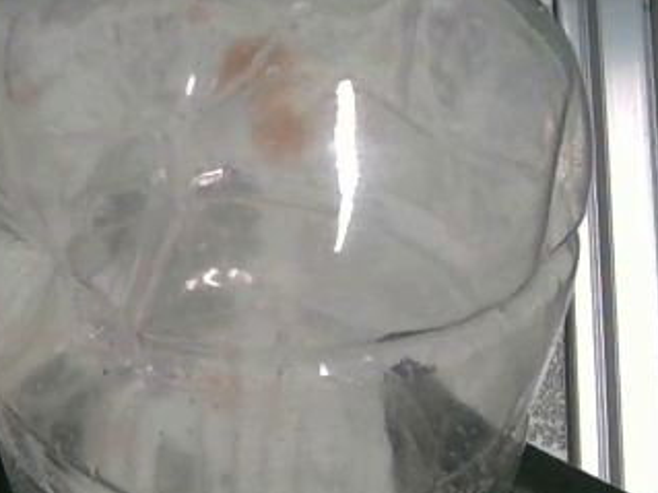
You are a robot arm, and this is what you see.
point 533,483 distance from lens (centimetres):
9.3
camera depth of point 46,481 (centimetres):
9.4
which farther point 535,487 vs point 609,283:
point 609,283
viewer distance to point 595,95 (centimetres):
41.5
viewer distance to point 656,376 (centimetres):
39.1
